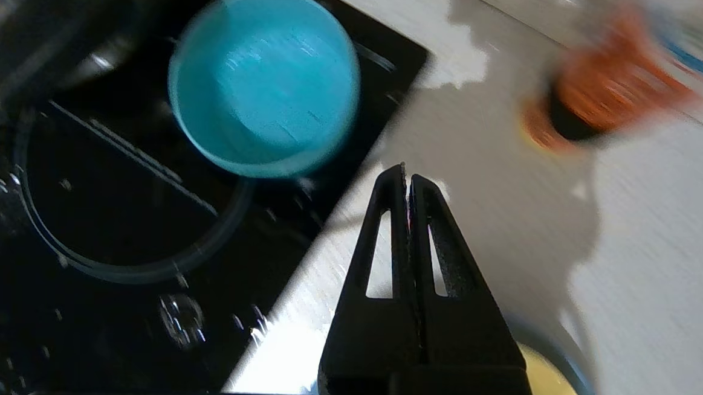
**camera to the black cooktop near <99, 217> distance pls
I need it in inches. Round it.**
That's 11 inches.

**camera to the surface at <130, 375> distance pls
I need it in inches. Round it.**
That's 11 inches.

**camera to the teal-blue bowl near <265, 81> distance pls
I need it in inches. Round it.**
That's 11 inches.

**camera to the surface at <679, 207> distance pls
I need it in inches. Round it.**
That's 10 inches.

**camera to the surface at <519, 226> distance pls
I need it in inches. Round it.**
That's 10 inches.

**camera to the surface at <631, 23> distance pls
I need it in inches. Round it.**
That's 7 inches.

